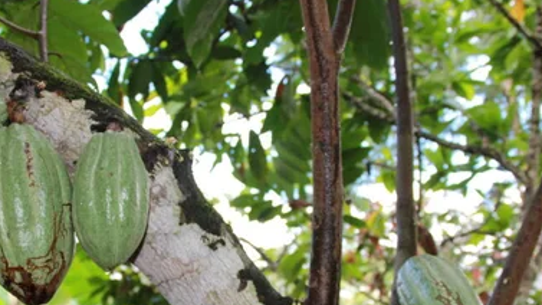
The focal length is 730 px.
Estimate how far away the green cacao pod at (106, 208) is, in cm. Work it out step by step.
Edge pixels: (110, 130), (110, 270)
Real size ≈ 15.1 cm
Size in pixels = 270 - 130 = 140 px
Distance from the camera = focal length · real size / size in pixels = 730 · 15.1 / 140 = 78.7 cm
